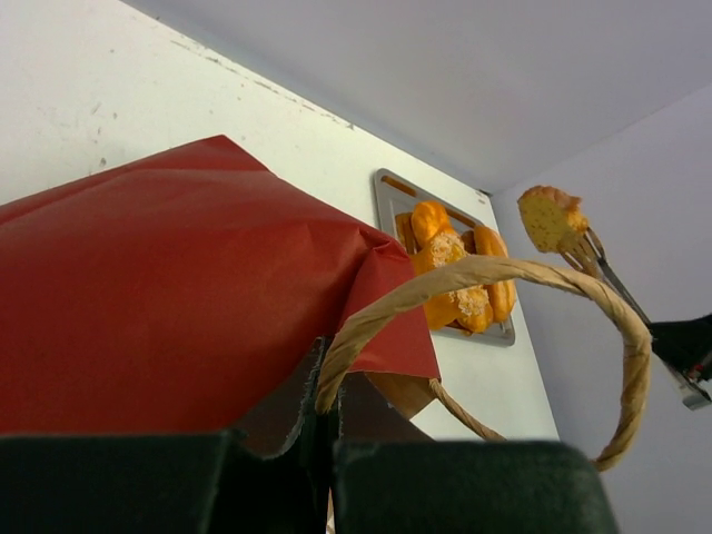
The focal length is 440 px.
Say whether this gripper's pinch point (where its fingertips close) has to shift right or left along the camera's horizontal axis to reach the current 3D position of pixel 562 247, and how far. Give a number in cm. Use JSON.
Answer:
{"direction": "right", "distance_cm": 28.9}

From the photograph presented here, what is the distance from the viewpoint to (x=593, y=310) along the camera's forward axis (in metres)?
0.848

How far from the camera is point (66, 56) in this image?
38.6cm

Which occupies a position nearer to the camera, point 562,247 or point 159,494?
point 159,494

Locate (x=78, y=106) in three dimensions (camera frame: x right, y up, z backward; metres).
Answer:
(-0.251, 0.145, -0.377)

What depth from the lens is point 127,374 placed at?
0.149m

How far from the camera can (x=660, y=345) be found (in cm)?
53.3

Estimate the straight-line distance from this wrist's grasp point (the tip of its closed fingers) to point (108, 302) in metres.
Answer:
0.087

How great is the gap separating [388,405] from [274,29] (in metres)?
0.576

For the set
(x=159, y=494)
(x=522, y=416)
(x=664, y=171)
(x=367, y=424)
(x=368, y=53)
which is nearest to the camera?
(x=159, y=494)

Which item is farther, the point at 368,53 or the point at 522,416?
the point at 522,416

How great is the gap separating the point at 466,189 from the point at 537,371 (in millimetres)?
395

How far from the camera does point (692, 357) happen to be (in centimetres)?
50.1

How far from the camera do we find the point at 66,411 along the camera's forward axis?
142mm

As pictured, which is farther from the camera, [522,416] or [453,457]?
[522,416]

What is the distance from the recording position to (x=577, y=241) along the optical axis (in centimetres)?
59.3

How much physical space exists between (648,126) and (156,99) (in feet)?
2.853

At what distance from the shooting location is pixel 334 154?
2.048 feet

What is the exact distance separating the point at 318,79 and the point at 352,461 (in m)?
0.669

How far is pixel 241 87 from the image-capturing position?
0.537m

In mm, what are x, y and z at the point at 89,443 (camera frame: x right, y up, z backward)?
(-21, -13, -33)

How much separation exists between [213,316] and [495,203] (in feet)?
3.185

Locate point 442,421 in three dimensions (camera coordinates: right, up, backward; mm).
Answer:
(106, -201, -579)

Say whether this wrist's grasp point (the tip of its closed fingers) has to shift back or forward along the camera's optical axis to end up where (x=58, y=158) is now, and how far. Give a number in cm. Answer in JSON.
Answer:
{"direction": "forward", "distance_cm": 20.0}

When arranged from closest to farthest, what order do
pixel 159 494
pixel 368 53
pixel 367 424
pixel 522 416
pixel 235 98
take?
pixel 159 494, pixel 367 424, pixel 235 98, pixel 368 53, pixel 522 416

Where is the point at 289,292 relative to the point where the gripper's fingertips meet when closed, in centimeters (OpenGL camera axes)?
(-2.2, 1.6, -2.7)

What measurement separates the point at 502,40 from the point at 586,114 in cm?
28.9
